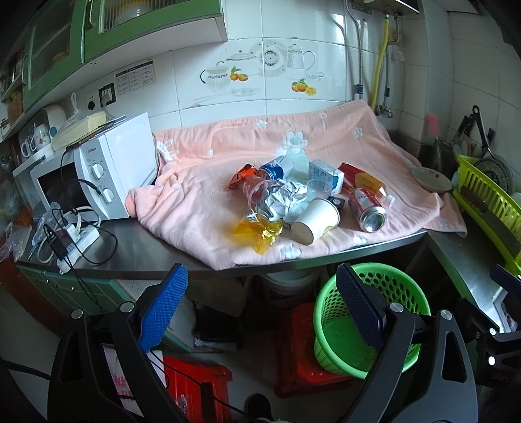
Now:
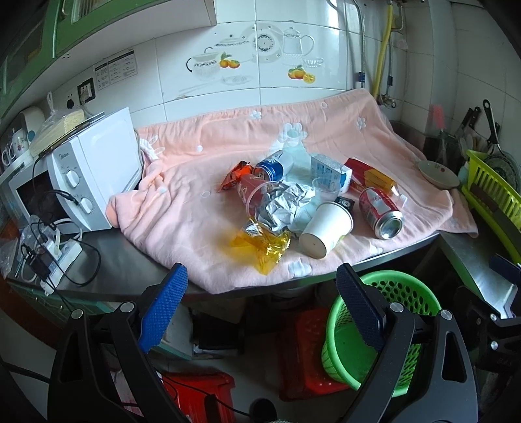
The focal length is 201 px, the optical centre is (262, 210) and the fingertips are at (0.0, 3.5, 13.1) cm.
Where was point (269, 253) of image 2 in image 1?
[264, 236]
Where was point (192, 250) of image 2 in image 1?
[201, 235]
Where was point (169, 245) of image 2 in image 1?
[182, 230]
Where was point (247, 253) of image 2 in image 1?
[247, 239]
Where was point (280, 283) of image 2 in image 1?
[273, 263]
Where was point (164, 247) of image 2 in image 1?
[177, 231]
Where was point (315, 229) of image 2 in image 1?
[305, 219]
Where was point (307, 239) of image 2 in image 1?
[298, 228]
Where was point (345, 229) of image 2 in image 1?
[332, 221]
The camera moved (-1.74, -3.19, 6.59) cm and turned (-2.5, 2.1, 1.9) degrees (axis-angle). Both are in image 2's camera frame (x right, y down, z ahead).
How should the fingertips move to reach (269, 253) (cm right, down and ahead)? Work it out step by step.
In image 1: (264, 236)
Lens distortion: small
Without the rotation = (264, 236) rotated by (2.5, -2.1, -1.9) degrees = (257, 227)
Shift in y = 227 - 253 = -26 px
Pixels from centre = 227 - 210 = 17 px
Depth = (focal length * move down - pixels from centre * move ahead) / shift = (201 * (-3.19) - 17 * 6.59) / (-26) = (-641.19 - 112.03) / (-26) = -753.22 / (-26) = 29.0 cm
Right of the camera: about 1.1 cm
Down from the camera: about 6.4 cm
Offset = (right, down, depth) - fingertips = (1.1, 6.4, 29.0) - (0.0, 3.5, 13.1) = (1.1, 2.9, 15.9) cm
Between the fingers? no
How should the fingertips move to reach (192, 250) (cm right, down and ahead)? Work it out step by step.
In image 1: (201, 235)
Lens distortion: too large to triangulate
Depth: about 33.8 cm
Right of the camera: about -12.3 cm
Down from the camera: about 7.1 cm
Offset = (right, down, depth) - fingertips = (-12.3, 7.1, 33.8) - (0.0, 3.5, 13.1) = (-12.3, 3.6, 20.7) cm
Between the fingers? no
